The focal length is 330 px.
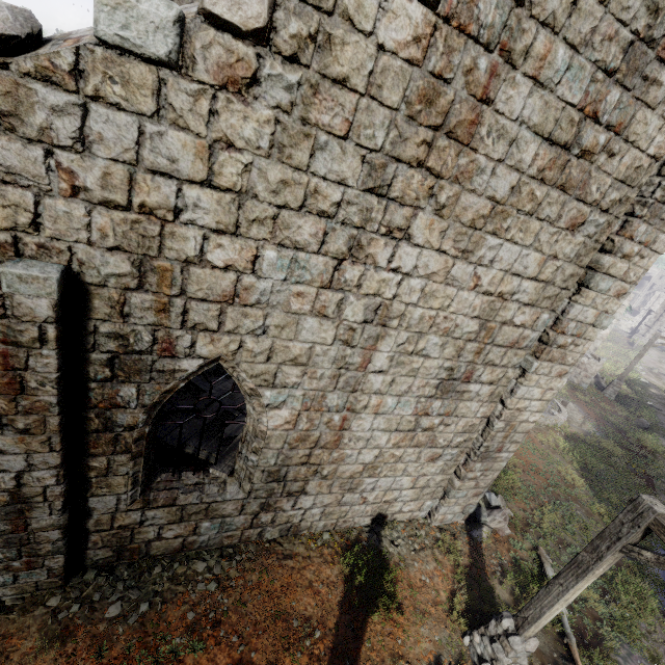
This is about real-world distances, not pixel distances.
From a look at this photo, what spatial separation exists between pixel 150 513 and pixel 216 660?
265cm

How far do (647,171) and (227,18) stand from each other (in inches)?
267

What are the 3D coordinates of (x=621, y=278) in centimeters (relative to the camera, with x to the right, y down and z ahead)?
(560, -103, 643)

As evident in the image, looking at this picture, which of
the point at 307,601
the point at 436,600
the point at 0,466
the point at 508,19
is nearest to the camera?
the point at 508,19

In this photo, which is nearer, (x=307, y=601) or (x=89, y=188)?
(x=89, y=188)

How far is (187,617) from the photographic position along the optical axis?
5.99m

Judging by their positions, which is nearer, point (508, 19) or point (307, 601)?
point (508, 19)

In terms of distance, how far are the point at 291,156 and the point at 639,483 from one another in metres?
18.5

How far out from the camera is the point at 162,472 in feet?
21.3

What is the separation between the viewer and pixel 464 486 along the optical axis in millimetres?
8609

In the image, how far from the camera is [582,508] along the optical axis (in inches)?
451

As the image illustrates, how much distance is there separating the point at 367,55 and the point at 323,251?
86.7 inches

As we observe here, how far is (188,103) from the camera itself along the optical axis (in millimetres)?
3350

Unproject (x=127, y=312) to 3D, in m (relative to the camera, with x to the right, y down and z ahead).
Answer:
(-2.60, -0.26, 4.21)

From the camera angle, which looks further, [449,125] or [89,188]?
[449,125]

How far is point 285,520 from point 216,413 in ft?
11.1

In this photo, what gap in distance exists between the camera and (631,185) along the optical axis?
222 inches

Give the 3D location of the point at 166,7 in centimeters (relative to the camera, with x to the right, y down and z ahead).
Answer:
(-146, -286, 293)

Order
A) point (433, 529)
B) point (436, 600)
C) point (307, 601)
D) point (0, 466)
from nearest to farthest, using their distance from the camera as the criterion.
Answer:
1. point (0, 466)
2. point (307, 601)
3. point (436, 600)
4. point (433, 529)

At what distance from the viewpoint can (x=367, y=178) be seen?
4.30 metres

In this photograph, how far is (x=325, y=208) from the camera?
4332mm

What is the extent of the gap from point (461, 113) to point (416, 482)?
25.5 feet

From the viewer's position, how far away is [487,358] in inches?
271
